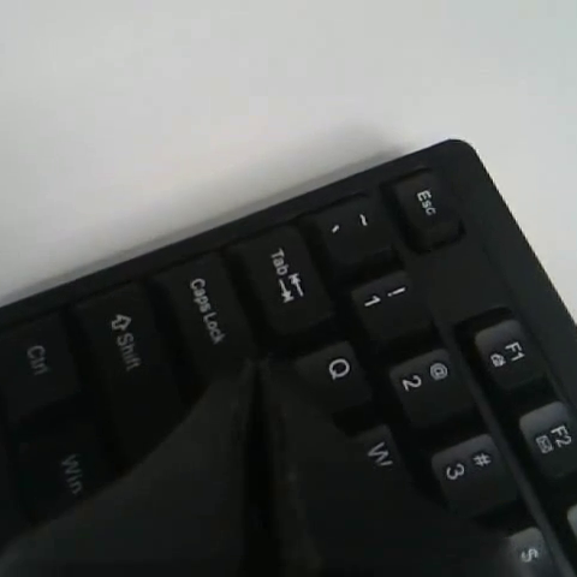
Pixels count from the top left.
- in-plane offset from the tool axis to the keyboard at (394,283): right 3 cm / up 2 cm
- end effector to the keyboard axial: 2 cm
